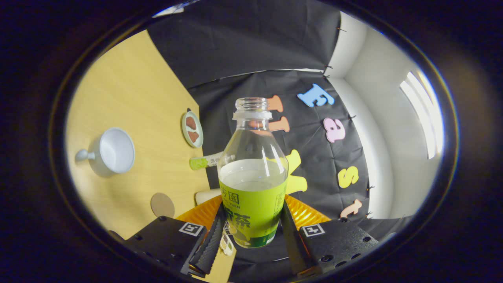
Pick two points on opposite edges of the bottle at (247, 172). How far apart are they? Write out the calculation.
Real size: about 5.8 cm
Endpoints: (218, 172), (287, 172)
Size in the image = 287 - 218 = 69 px
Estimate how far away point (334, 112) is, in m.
0.93
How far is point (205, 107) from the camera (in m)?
0.82
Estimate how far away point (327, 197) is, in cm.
75.6
